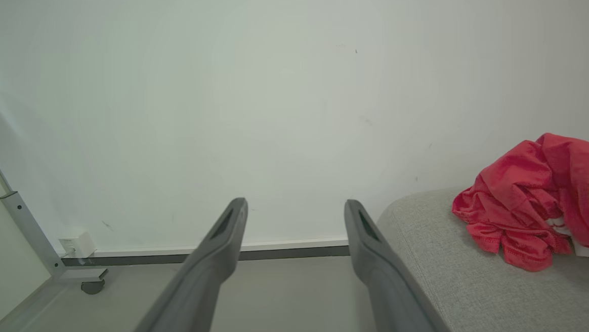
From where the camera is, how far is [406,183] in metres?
0.680

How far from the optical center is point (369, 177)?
0.686 meters

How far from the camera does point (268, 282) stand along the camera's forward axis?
0.730 meters

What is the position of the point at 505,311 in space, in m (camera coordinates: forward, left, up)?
(0.208, -0.200, -0.137)

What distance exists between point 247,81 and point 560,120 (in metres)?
0.778

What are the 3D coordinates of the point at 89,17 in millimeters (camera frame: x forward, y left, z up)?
(614, 498, 360)

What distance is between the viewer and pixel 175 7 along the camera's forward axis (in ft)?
1.932

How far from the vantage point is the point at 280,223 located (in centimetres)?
77.1

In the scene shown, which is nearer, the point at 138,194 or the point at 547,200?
the point at 547,200

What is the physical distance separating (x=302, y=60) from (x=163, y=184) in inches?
21.46

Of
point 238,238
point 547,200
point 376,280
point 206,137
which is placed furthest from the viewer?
point 206,137

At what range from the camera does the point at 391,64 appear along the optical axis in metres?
0.582

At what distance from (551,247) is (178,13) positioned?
0.775 metres

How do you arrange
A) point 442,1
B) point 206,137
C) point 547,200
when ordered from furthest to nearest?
point 206,137 → point 442,1 → point 547,200

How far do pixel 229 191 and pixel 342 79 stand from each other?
44.2cm

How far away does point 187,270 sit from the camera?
70mm

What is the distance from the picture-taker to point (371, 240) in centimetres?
8.2

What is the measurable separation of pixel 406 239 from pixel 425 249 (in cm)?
4.1

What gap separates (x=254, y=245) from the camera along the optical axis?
80.4 centimetres

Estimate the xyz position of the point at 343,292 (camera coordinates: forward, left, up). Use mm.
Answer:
(654, -137, -353)

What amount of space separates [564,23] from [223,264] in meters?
0.812

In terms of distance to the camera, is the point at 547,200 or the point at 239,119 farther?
the point at 239,119

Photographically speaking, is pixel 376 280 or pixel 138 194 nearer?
pixel 376 280
